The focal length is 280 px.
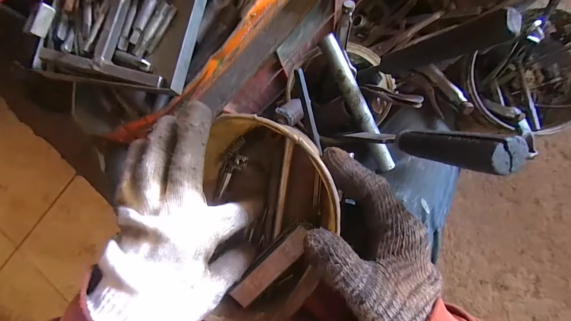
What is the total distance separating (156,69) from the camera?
0.878ft

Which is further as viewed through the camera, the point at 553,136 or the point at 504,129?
the point at 553,136

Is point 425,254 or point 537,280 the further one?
point 537,280

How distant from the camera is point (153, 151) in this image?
23.5 centimetres

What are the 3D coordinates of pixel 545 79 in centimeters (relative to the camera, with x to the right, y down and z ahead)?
(47.6, -14.8, 52.0)

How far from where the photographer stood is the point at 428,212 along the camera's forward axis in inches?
16.11

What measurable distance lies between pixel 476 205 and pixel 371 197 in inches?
20.09

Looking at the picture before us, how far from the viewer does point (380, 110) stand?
45.3 cm

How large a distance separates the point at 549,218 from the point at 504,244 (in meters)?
0.101

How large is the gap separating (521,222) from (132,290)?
72.2cm

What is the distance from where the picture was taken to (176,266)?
0.665 ft

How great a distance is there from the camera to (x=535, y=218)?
0.588 metres

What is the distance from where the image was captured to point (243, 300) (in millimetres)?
272

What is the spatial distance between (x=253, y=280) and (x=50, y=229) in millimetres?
719

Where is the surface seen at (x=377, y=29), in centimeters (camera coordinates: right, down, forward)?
(18.7, -26.6, 57.4)

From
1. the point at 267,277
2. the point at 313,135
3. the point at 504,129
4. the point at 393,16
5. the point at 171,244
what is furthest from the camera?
the point at 393,16

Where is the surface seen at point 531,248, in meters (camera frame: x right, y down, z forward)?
(0.514, 0.183, 0.591)

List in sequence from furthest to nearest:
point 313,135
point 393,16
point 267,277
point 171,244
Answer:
1. point 393,16
2. point 313,135
3. point 267,277
4. point 171,244

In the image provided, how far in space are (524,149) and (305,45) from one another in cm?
40.7

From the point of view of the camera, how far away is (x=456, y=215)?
0.619m

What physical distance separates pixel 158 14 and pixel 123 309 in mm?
247

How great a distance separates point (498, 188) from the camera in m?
0.601

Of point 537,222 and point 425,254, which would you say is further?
point 537,222
